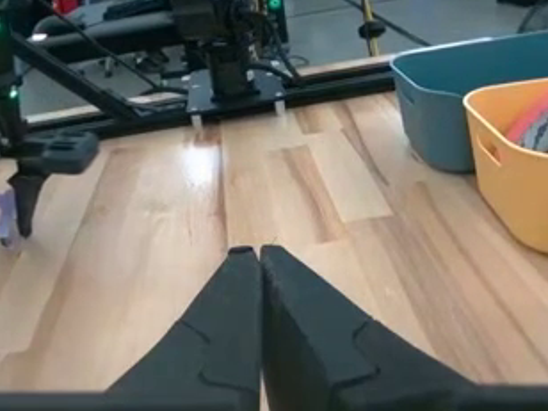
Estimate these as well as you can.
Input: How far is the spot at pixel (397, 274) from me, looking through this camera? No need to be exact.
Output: 16 in
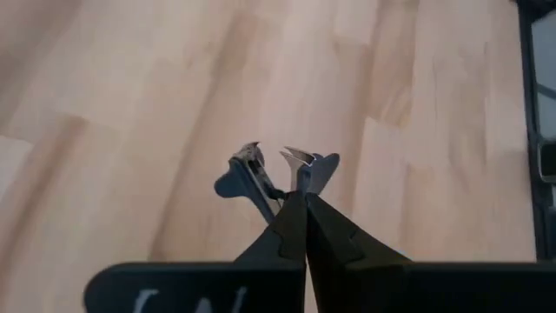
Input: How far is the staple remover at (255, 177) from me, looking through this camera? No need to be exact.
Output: 6 in
